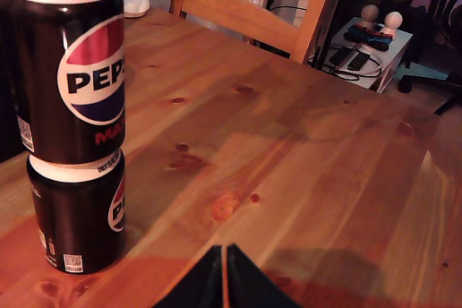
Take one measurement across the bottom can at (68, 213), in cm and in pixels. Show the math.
Physical size: about 6.0 cm
Edge pixels: (36, 215), (123, 210)
Size in pixels = sqrt((123 - 36)^2 + (215 - 210)^2) = 87 px
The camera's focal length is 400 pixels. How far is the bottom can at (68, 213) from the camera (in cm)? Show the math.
Depth = focal length * physical size / size in pixels = 400 * 6.0 / 87 = 27.6 cm
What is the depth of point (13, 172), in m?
0.406
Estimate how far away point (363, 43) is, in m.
1.741
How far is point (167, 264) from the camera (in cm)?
34.5
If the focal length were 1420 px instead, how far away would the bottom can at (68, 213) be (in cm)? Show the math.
Depth = focal length * physical size / size in pixels = 1420 * 6.0 / 87 = 97.9 cm
